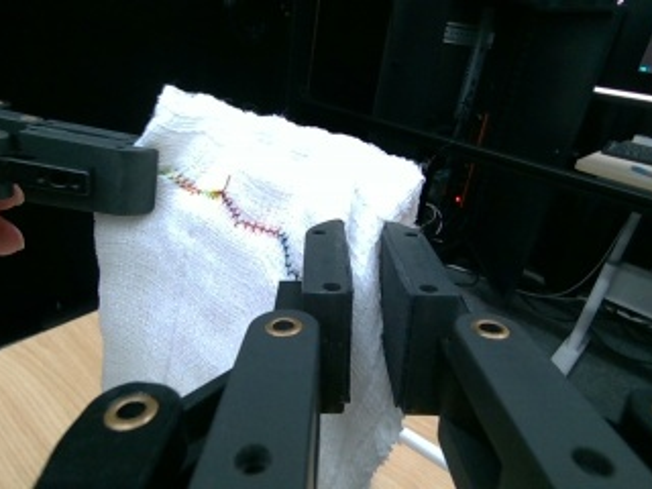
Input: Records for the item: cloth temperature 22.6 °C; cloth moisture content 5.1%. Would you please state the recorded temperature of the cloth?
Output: The recorded temperature of the cloth is 22.6 °C.
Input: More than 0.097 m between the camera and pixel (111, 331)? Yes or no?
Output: Yes
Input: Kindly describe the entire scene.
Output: A white cloth with colourful stitching is held up above a light wooden surface, with a black gripper in the foreground and another black device at the left, where fingertips are also visible. The background is mostly dark, with a small red light and some cables. At the right, a keyboard rests on a light-coloured desk.
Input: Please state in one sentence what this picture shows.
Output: The picture shows a white cloth with a line of multicoloured stitching, held up near the black jaws of a gripper.
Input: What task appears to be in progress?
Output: A piece of white cloth appears to be held up and handled with grippers.
